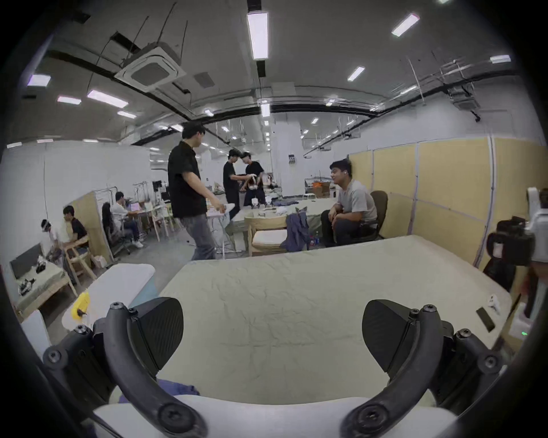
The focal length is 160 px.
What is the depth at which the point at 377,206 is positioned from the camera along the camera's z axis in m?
1.533

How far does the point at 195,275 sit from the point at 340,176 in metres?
1.530

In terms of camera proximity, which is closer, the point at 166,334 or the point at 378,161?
the point at 166,334

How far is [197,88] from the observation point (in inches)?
186.88

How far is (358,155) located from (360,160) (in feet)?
0.408

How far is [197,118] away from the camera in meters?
5.229

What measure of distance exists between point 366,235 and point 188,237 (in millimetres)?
3272

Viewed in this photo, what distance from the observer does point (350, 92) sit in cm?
570.4

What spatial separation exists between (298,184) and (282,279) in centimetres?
618.4

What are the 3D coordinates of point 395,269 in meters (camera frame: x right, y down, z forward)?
(0.718, 0.292, 0.762)

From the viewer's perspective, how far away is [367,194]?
1423 millimetres

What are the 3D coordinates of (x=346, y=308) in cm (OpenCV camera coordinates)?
(31.5, 38.3, 59.4)

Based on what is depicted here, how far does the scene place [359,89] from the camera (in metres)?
5.484

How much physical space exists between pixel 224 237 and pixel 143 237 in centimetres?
282.7

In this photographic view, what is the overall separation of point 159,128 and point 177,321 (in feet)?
27.264

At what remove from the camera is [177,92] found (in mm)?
4538

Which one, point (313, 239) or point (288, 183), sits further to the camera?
point (288, 183)

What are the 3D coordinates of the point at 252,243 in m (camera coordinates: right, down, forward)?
(-0.207, 0.226, 1.538)

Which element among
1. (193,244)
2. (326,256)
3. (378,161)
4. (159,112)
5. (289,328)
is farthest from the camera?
(159,112)

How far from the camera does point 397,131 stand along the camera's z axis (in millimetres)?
4930

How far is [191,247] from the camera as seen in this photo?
2648 mm

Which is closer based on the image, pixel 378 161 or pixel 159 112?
pixel 378 161

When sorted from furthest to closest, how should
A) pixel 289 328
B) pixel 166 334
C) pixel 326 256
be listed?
1. pixel 326 256
2. pixel 289 328
3. pixel 166 334
